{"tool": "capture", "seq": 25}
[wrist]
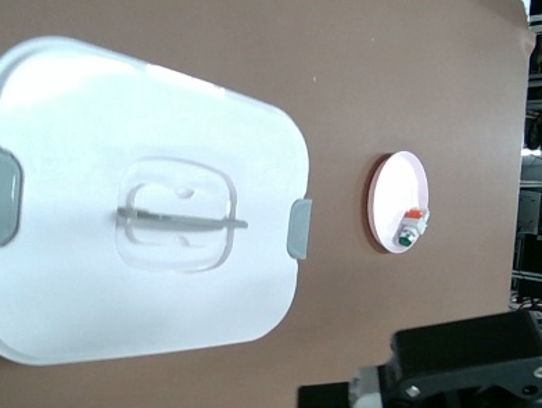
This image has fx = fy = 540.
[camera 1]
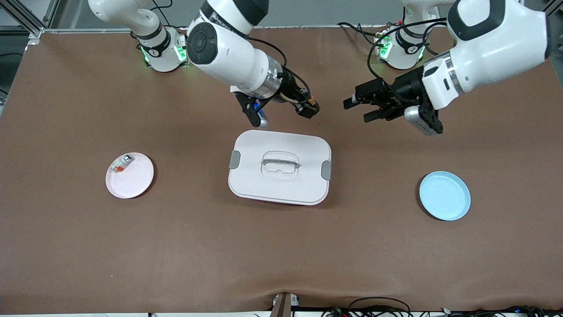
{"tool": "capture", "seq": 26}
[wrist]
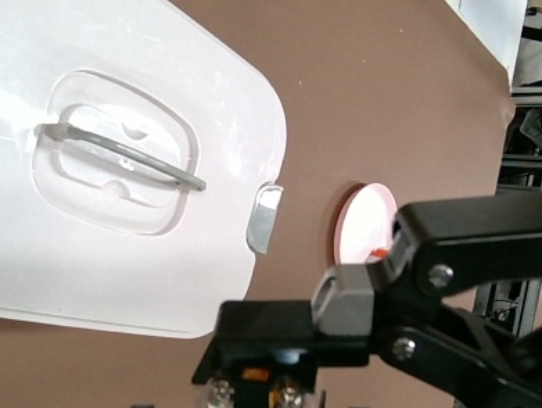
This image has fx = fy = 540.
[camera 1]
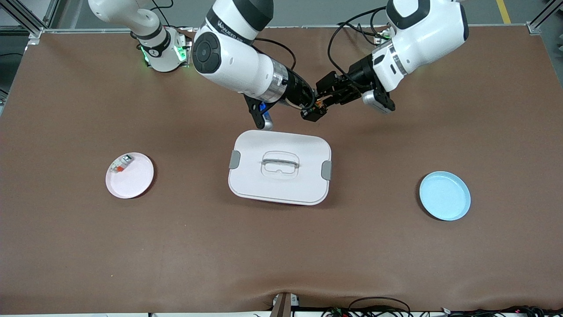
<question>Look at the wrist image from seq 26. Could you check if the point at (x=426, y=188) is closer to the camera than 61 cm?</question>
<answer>nope</answer>
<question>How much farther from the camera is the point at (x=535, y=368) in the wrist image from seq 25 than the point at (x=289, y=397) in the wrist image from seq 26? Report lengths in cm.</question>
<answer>9</answer>
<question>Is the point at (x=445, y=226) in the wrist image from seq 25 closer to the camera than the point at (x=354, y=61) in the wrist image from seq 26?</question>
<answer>nope</answer>
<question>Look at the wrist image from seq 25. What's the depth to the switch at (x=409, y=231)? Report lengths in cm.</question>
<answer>98</answer>
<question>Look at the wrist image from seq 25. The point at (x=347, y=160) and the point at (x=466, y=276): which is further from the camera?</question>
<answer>point at (x=466, y=276)</answer>
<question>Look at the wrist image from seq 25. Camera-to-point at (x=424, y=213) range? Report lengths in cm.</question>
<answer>100</answer>
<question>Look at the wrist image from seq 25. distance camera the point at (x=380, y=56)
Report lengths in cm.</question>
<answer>91</answer>
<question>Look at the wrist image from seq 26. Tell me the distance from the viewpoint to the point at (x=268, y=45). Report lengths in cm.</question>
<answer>69</answer>
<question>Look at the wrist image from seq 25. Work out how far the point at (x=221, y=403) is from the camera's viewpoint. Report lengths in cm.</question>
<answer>70</answer>
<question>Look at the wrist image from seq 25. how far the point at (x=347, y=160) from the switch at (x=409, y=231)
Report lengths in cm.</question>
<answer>21</answer>
